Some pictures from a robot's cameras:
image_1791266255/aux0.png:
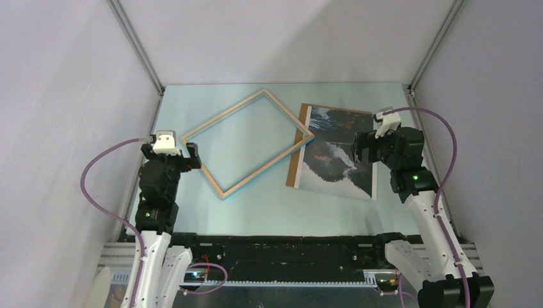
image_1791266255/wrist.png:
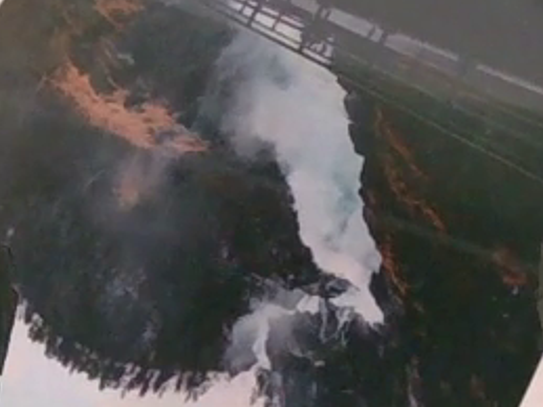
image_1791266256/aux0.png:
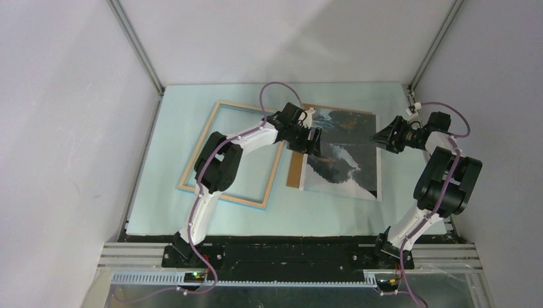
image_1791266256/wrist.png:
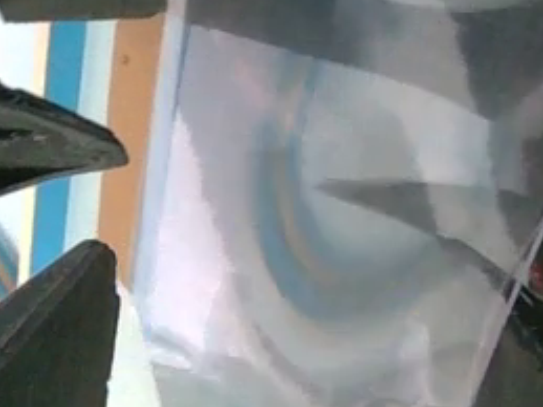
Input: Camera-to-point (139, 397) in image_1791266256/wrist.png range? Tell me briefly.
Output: Estimated at 47.4 centimetres.
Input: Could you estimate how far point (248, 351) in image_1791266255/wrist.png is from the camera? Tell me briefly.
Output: Maybe 35.2 centimetres.
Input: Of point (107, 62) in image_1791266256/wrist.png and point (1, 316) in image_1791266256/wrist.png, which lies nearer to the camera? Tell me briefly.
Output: Point (1, 316) in image_1791266256/wrist.png is closer.
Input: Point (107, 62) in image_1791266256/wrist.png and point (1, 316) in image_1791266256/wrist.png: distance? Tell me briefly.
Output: It comes to 35.3 centimetres.
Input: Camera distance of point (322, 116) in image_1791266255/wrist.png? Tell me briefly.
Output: Somewhere near 37.2 centimetres.
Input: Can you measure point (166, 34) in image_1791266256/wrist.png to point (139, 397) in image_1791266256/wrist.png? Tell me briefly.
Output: About 19.5 centimetres, straight-line.
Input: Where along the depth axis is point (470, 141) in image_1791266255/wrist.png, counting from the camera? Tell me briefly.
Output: Depth: 36.7 centimetres.
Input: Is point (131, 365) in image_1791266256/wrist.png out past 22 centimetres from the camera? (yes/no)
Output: yes
